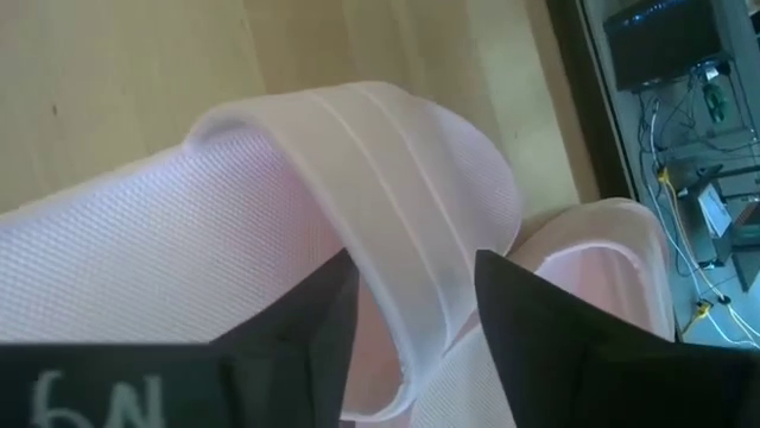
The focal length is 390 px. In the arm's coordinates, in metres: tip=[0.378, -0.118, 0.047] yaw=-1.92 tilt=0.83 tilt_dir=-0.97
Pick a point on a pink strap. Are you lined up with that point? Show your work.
Pink strap: pixel (392, 274)
Going straight down, the gripper lands at: (406, 282)
Gap right in the image ≈ -0.005 m
Gap up in the image ≈ 0.002 m
Image right, in the arm's axes = (cos(yaw), sin(yaw)) = (cos(-1.92), sin(-1.92)) = (-0.342, -0.940)
Image up, in the arm's axes = (-sin(yaw), cos(yaw)) = (0.940, -0.342)
Move = gap right × image right + gap up × image up = -0.005 × (-0.342, -0.940) + 0.002 × (0.940, -0.342) = (0.004, 0.004) m
Target = tip + move = (0.378, -0.118) + (0.004, 0.004) = (0.382, -0.114) m
Distance to move = √(0.004² + 0.004²) = 0.006 m
Lined up (within 0.02 m)? 0.006 < 0.02, so yes
